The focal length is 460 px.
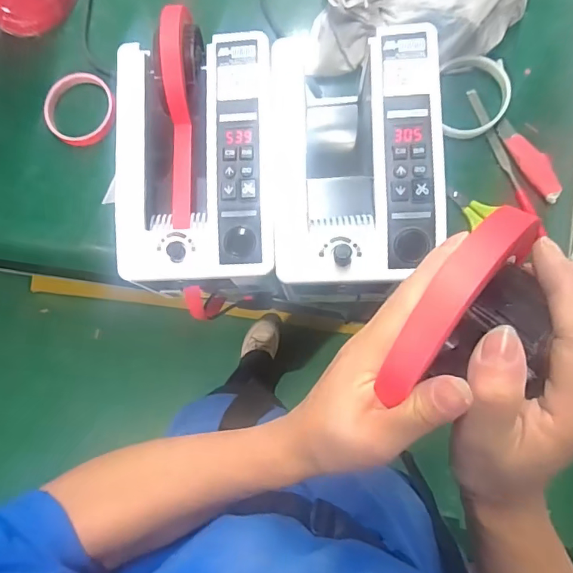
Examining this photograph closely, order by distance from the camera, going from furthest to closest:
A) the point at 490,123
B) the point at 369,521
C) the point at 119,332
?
the point at 119,332
the point at 490,123
the point at 369,521

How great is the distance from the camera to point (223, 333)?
1.716 metres

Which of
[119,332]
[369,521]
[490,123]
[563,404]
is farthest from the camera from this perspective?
[119,332]

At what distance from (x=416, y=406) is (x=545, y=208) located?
0.396m

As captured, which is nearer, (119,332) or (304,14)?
(304,14)

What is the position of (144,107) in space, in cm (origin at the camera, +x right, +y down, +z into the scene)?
(-12.4, -15.4, 38.9)

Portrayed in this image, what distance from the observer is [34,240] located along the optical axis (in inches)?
21.74

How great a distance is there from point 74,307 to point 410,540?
4.262 feet

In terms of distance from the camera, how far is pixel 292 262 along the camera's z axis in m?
0.374

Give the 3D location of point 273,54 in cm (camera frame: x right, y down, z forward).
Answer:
(-1.3, -19.6, 39.2)

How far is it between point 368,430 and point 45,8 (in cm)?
59.7

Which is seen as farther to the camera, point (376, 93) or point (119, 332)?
point (119, 332)

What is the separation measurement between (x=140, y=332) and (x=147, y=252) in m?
1.279

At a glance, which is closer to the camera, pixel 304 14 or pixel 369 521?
pixel 369 521

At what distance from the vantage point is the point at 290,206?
375mm

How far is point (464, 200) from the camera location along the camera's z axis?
1.668 feet

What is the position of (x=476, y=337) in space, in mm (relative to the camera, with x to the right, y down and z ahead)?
(82, 22, 209)

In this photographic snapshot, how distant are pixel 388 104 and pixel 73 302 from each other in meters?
1.280

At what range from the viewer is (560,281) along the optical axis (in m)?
0.204

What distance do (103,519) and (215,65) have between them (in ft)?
1.152

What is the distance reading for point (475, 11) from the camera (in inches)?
18.49

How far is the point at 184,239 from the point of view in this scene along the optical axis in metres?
0.373

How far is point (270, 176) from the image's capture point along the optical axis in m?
0.374
